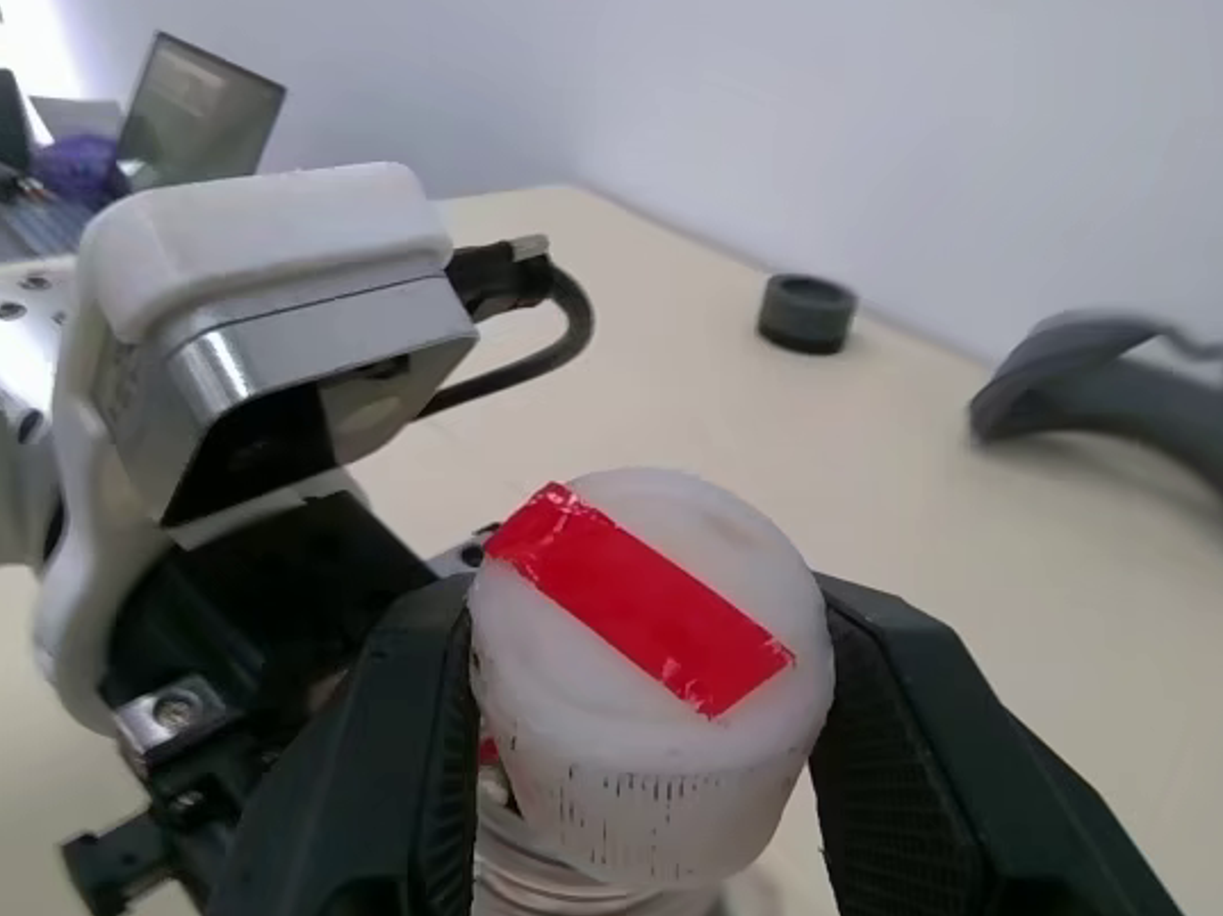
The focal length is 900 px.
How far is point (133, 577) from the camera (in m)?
0.150
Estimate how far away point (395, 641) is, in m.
0.078
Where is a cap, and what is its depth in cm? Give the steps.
Pixel: (641, 632)
Edges: (646, 469), (659, 886)
Span in pixels = sqrt((659 - 646)**2 + (886 - 469)**2) = 417 px
Actual span ~ 4.0 cm
Distance = focal length * actual span / span in pixels = 900 * 4.0 / 417 = 8.6 cm
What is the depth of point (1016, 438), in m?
0.525
